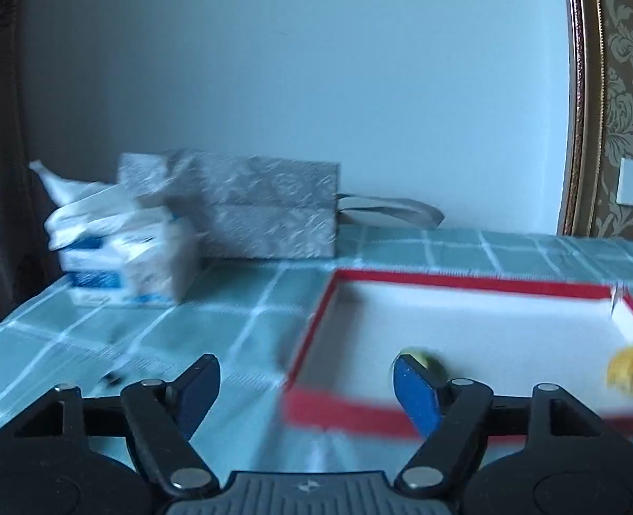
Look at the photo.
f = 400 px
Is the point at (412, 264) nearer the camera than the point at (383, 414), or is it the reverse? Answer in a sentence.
The point at (383, 414) is closest.
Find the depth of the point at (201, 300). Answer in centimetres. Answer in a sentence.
I'd say 40.3 cm.
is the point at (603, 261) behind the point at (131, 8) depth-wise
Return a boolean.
false
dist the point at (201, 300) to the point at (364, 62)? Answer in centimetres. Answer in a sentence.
That's roughly 53.2 cm.
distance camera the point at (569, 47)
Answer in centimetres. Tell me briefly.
Roughly 52.1 cm from the viewpoint.
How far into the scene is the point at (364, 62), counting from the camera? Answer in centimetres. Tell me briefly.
67.1 cm from the camera.
